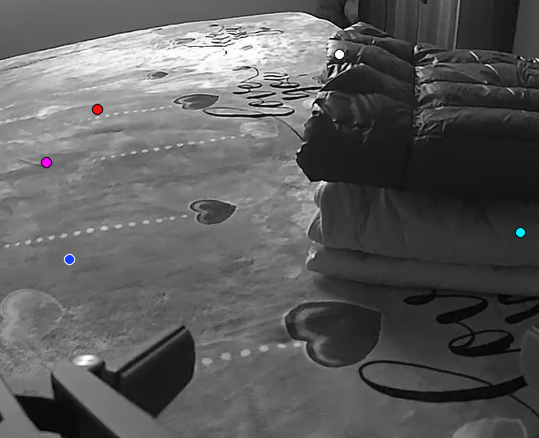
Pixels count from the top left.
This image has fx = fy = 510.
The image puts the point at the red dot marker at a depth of 88.9 centimetres.
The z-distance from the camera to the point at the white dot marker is 44.7 centimetres.
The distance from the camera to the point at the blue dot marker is 52.7 centimetres.
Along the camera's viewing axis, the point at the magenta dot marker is 72.9 centimetres out.
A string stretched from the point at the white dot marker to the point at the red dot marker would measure 58.4 centimetres.
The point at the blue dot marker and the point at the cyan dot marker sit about 45.1 centimetres from each other.
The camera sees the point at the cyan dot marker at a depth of 39.7 centimetres.
